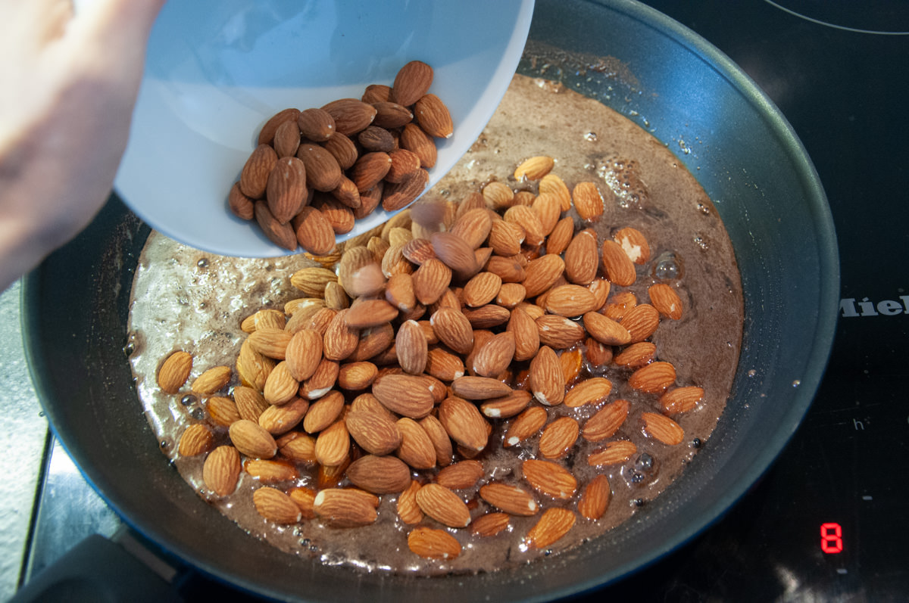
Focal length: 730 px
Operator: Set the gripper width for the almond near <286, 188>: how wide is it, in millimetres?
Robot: 15 millimeters.
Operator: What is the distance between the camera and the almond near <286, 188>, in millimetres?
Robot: 250 millimeters.
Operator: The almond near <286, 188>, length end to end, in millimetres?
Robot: 23 millimeters.
